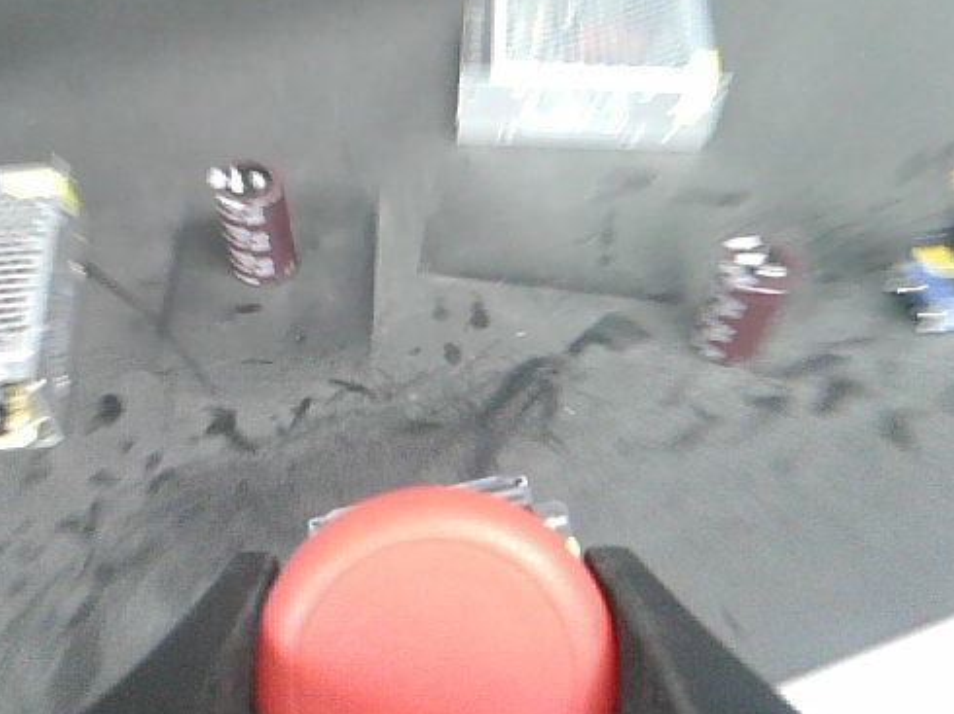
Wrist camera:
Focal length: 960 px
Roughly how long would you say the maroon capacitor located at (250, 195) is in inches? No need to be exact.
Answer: ~2 inches.
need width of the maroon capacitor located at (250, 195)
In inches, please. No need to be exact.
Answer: ~1 inch.
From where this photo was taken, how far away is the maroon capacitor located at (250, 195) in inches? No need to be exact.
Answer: ~16 inches.
